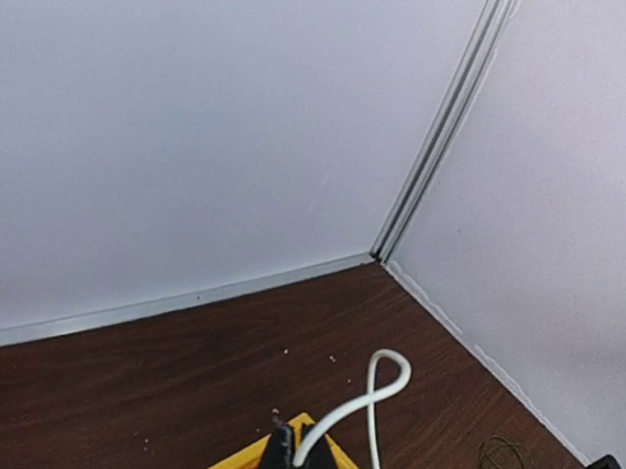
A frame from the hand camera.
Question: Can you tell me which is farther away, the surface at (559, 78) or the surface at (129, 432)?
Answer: the surface at (559, 78)

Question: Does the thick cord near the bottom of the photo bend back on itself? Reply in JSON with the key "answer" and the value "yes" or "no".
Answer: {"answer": "yes"}

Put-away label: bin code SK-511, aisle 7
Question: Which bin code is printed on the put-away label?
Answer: SK-511

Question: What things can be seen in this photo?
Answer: There are pale walls, a metal corner strip, a wood-look surface, a cord, a thin wire and a bright-edged object at the bottom.

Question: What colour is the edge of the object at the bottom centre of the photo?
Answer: Yellow

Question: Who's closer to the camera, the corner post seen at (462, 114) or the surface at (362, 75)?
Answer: the surface at (362, 75)

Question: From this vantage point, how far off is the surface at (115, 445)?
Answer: 323 mm

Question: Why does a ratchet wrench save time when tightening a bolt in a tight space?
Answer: It turns the bolt in one direction and swings back freely, so it need not be lifted off between strokes.

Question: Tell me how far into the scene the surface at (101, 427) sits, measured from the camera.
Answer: 331 mm

